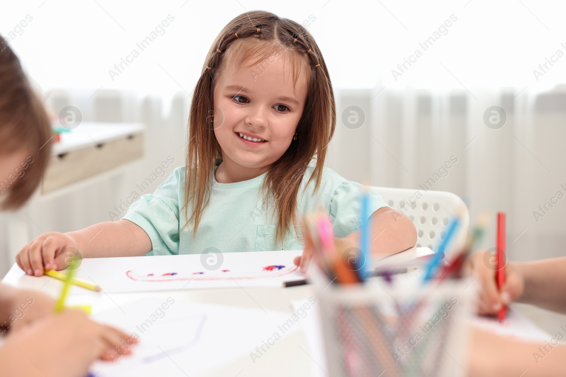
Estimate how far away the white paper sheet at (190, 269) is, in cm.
151.0
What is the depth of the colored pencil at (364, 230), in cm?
84.4
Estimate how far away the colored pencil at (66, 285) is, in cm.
99.8
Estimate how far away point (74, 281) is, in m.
1.48
